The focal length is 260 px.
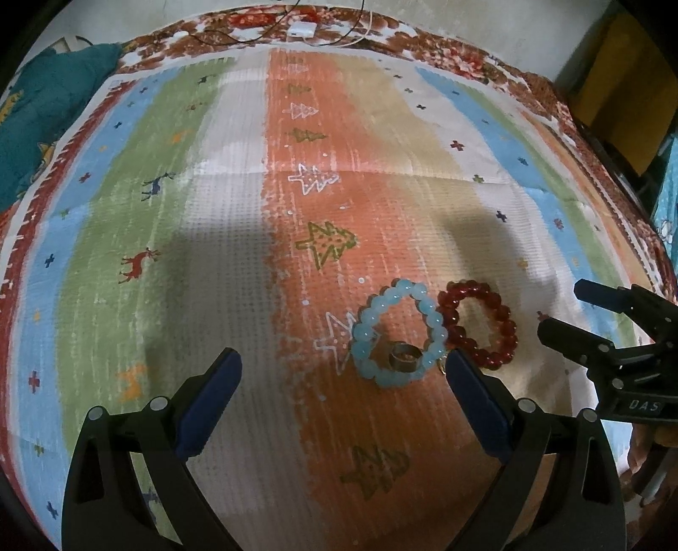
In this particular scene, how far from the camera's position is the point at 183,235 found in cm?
16.1

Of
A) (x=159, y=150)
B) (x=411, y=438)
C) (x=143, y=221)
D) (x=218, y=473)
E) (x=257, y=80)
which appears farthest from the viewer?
(x=257, y=80)

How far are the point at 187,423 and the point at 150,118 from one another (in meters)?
0.367

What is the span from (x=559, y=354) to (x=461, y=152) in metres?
0.260

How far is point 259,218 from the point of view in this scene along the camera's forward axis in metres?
0.180

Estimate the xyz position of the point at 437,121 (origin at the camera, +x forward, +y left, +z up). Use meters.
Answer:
(0.311, -0.137, 0.231)

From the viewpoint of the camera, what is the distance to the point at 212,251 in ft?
0.529

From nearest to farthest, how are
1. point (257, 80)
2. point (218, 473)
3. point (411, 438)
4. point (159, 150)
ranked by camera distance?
1. point (218, 473)
2. point (411, 438)
3. point (159, 150)
4. point (257, 80)

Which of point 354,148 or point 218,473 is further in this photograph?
point 354,148

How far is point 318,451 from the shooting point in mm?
120

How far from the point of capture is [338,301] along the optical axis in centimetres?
16.3

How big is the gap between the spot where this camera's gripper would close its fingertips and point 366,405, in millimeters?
39

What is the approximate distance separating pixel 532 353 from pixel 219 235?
26.4 cm

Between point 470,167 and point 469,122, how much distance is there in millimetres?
154

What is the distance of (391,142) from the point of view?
257 millimetres

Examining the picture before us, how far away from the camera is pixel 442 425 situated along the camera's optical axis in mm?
137

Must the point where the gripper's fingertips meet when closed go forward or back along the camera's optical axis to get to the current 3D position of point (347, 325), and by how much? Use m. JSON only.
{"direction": "forward", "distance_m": 0.026}

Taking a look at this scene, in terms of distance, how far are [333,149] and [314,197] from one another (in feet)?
0.233

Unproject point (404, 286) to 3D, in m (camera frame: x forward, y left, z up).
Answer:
(0.176, -0.042, -0.004)

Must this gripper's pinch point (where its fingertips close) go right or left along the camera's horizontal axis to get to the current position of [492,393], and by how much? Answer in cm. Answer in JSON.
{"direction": "right", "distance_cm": 5.0}

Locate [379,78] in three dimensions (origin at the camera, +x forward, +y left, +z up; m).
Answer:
(0.352, -0.062, 0.351)

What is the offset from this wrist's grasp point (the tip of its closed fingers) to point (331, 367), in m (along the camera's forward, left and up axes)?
(0.013, 0.007, -0.015)

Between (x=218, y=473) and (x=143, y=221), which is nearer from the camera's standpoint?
(x=218, y=473)

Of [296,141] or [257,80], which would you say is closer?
[296,141]

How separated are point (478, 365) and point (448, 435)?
0.174 feet

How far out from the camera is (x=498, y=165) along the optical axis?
0.941 ft

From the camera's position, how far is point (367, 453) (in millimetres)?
123
